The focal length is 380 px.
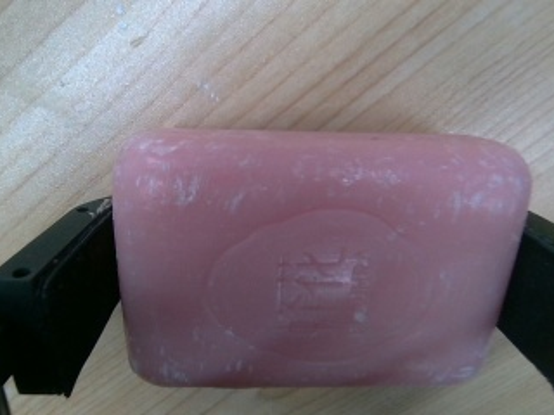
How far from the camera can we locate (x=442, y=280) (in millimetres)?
68

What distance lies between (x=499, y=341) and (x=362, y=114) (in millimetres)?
79

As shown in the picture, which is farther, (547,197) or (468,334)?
(547,197)

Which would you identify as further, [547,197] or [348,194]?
[547,197]

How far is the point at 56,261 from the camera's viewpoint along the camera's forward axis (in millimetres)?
63

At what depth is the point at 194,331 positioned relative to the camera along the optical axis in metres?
0.067

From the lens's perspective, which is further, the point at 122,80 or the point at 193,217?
the point at 122,80

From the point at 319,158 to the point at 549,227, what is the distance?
4.9cm

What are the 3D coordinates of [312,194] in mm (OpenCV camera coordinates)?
(6, -2, 61)

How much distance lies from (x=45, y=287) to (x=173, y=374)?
0.028 m

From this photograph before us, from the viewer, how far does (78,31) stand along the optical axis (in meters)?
0.079

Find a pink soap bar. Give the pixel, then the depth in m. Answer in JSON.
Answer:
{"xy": [319, 260], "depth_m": 0.064}

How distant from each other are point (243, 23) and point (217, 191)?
0.143 ft

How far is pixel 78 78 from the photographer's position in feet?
0.269

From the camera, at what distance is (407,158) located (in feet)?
0.205

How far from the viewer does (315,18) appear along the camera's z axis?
8.3 cm

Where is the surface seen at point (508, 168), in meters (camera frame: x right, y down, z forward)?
(0.038, -0.006, 0.064)

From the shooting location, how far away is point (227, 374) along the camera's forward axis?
0.070 metres
